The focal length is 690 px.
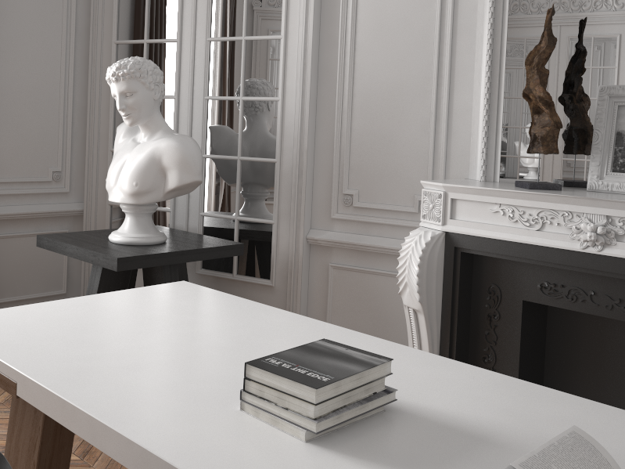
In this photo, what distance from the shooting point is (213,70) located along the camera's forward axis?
383 centimetres

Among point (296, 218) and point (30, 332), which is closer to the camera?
point (30, 332)

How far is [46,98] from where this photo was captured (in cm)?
413

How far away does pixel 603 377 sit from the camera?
117 inches

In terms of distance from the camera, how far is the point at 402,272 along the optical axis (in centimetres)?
301

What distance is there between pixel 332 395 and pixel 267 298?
247 centimetres

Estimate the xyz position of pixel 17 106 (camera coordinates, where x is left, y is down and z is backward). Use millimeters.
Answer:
(1763, -756, -4002)

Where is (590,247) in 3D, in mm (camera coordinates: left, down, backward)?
(-997, 43, -2552)

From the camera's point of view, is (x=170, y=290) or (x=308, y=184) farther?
(x=308, y=184)

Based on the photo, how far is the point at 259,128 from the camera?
374 centimetres

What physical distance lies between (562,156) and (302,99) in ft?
4.34

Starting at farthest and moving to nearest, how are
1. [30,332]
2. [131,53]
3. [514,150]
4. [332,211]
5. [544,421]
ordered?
[131,53], [332,211], [514,150], [30,332], [544,421]

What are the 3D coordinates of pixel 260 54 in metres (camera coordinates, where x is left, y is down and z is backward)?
(0.29, -0.98, -3.69)

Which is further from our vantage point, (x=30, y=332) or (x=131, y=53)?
(x=131, y=53)

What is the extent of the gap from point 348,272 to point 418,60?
1.14 m

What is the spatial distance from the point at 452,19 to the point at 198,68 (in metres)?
1.47

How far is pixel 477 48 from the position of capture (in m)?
3.22

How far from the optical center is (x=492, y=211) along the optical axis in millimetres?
2810

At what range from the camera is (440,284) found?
2.97 meters

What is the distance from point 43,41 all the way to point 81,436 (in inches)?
129

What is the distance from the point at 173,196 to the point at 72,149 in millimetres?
1338

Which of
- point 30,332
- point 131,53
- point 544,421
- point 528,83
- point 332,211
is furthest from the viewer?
point 131,53

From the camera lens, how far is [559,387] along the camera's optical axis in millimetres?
3087
